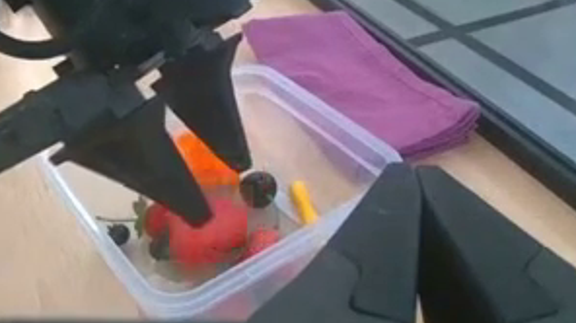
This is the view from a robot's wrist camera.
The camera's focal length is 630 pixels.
Question: Estimate the real-world distance between the surface at column 34, row 65 and the surface at column 63, row 18. I need it in metres.
Answer: Around 0.34 m.

Question: Distance between the surface at column 534, row 283 and the surface at column 129, row 273 please
I need it in metres.
Answer: Around 0.28 m.

Question: Looking at this photo, what's the depth of the surface at column 438, row 43 (metres)?
Answer: Around 2.38 m.

Question: Depth to the surface at column 432, row 144, please. I need it in metres.
Answer: Around 0.48 m.

Question: Distance from the surface at column 74, row 28 to the surface at column 432, row 144 (metres)?
Answer: Around 0.28 m.

Question: Looking at this photo, what's the depth of the surface at column 534, row 283 (metres)?
Answer: Around 0.06 m.

Question: Depth to the surface at column 34, row 65, please. I need it in metres.
Answer: Around 0.61 m.

Question: What is the depth value of the surface at column 74, row 28 (metres)?
Answer: Around 0.30 m.

